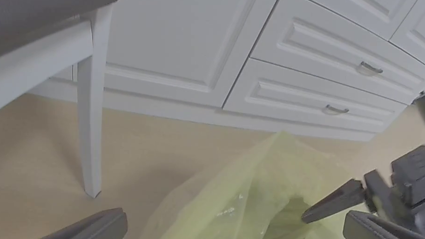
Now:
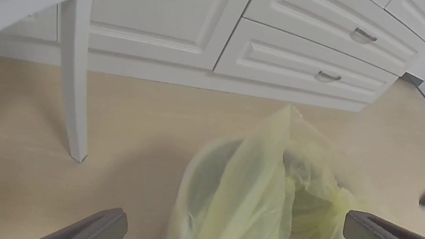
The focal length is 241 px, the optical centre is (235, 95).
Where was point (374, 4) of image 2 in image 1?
[379, 38]
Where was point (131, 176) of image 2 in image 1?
[142, 212]
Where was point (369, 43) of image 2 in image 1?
[375, 75]
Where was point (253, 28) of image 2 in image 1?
[261, 67]
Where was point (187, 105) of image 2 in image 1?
[197, 142]
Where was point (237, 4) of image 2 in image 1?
[244, 46]
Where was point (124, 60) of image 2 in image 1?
[136, 98]
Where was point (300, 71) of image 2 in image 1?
[307, 106]
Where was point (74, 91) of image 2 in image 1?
[90, 136]
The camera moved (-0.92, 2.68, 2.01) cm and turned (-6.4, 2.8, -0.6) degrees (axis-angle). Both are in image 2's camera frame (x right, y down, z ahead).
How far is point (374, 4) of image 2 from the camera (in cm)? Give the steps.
Match in image 1: (379, 38)
Lens distortion: too large to triangulate
Depth ≈ 60.5 cm
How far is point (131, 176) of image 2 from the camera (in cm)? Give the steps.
Match in image 1: (142, 212)
Lens distortion: too large to triangulate
Depth ≈ 44.9 cm
